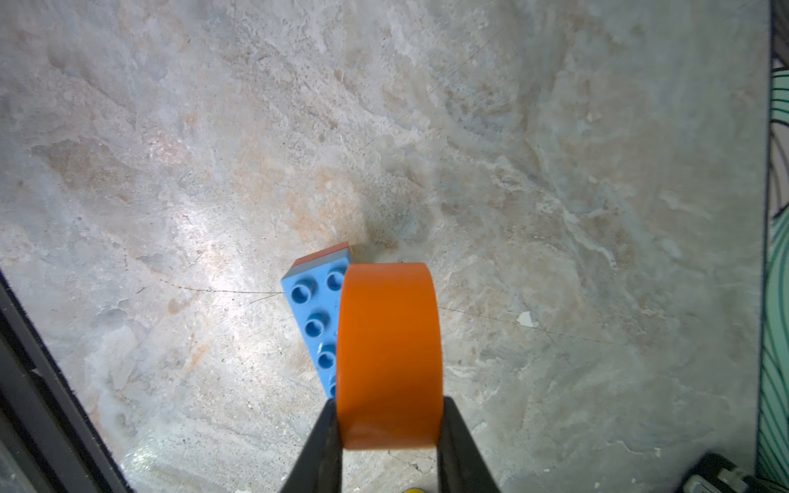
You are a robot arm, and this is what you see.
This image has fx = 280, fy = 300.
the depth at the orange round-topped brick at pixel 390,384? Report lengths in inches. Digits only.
3.1
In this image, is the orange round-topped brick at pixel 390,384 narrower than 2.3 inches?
Yep.
